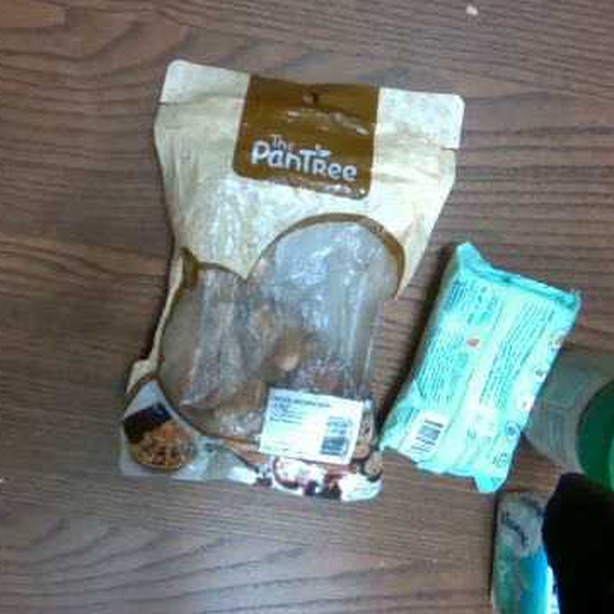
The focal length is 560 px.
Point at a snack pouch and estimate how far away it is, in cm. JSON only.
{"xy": [309, 167], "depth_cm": 27.8}
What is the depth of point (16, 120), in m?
0.298
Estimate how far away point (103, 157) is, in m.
0.302
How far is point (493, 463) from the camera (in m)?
0.307
